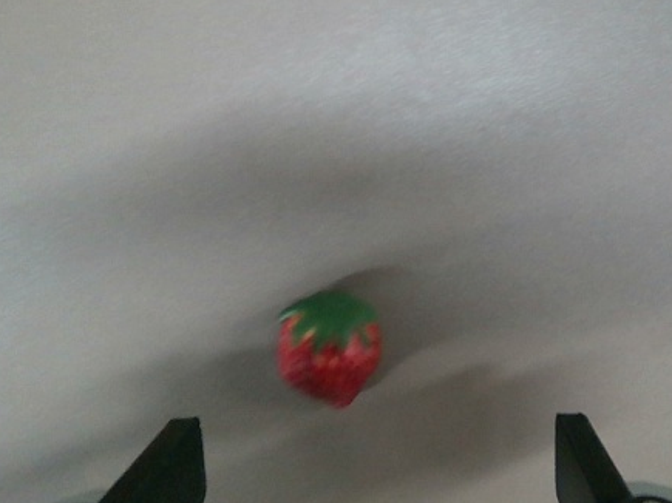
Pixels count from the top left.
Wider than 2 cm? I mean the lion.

I can't tell, because I don't see any lion.

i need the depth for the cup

I can't tell, because I don't see any cup.

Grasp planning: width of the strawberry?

3 cm

